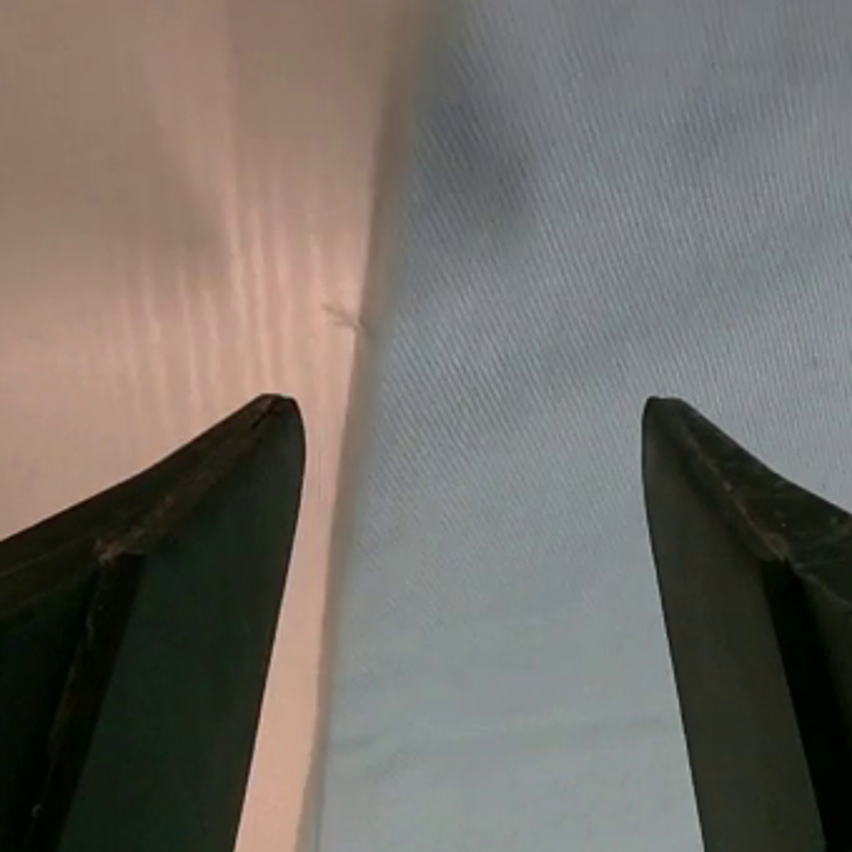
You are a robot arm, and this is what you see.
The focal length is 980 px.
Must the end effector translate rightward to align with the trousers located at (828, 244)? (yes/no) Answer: Yes
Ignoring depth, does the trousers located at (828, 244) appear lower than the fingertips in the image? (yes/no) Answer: No
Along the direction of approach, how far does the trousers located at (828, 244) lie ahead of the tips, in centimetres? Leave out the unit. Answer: 4.9
